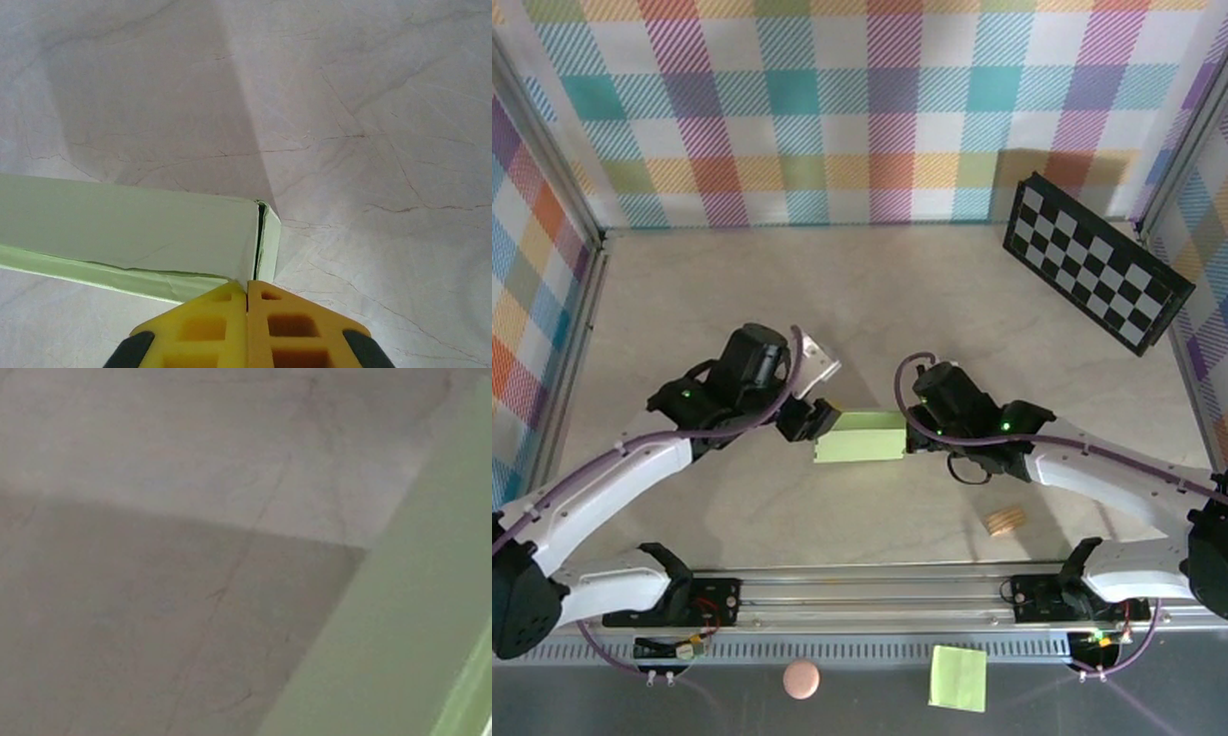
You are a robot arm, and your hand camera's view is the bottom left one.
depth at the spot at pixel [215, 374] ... 308 mm
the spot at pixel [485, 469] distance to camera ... 178 mm
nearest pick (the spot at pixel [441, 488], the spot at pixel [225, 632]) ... the spot at pixel [441, 488]
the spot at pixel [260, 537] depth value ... 285 mm
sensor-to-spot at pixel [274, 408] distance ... 304 mm
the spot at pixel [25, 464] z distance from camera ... 291 mm
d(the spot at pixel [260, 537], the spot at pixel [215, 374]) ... 74 mm
